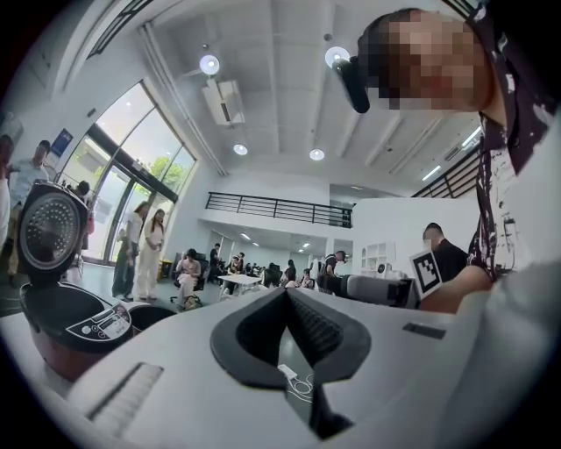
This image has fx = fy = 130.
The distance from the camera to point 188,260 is 241 centimeters.
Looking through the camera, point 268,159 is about 602 centimeters away.
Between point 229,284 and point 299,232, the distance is 297 centimeters.
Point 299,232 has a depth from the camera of 491 centimeters.
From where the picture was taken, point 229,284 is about 309 centimeters away.
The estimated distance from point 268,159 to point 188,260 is 545 centimeters.
